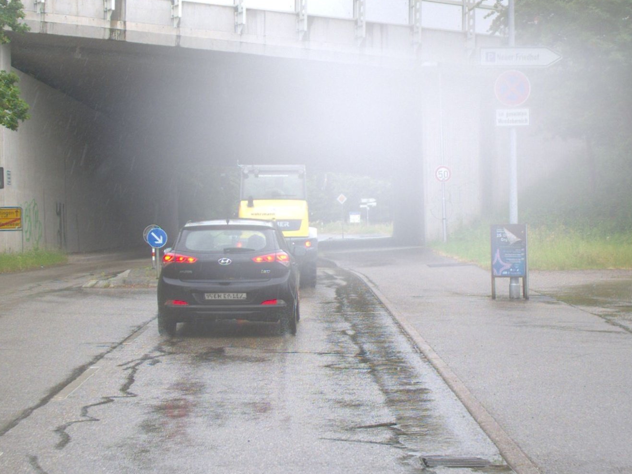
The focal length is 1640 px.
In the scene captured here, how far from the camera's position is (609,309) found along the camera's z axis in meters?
25.1

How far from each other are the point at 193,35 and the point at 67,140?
8.77 metres

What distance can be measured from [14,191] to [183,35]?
26.1ft

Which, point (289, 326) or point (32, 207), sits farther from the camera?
point (32, 207)

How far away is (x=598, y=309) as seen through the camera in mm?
24934

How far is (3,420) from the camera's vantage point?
12106 mm

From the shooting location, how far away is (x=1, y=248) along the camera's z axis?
50.3 metres

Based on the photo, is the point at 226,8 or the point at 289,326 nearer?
the point at 289,326

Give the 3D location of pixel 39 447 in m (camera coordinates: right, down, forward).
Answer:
(-1.78, 1.35, 10.54)

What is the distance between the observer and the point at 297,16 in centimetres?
5828

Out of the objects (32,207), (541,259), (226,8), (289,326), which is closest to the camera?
(289,326)

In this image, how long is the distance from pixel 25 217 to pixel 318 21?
1430 cm

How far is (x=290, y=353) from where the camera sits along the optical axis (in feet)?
58.6

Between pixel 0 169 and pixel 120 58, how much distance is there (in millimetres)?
11488

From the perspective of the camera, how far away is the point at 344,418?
40.6 ft

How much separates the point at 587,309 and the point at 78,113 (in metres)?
42.0

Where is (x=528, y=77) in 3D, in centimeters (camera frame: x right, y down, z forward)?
(355, -265, 2759)

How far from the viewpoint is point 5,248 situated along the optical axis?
49.8 meters

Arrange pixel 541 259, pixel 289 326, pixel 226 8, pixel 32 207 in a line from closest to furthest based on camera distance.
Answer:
1. pixel 289 326
2. pixel 541 259
3. pixel 32 207
4. pixel 226 8

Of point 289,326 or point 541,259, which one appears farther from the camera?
point 541,259

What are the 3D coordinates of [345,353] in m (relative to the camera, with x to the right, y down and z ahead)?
(0.32, 1.26, 17.84)

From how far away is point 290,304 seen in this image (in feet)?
63.8

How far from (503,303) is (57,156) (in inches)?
1387
